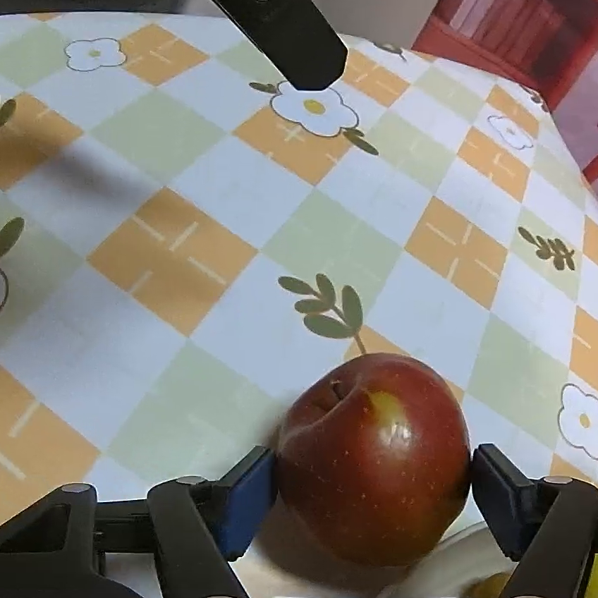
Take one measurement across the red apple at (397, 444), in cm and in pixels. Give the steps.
Physical span ≈ 5.3 cm
Edges: (306, 525), (453, 396)
Span in the image = sqrt((453 - 306)^2 + (525 - 396)^2) = 196 px
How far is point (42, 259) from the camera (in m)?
0.181
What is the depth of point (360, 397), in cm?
13.0
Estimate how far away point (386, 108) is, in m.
0.335
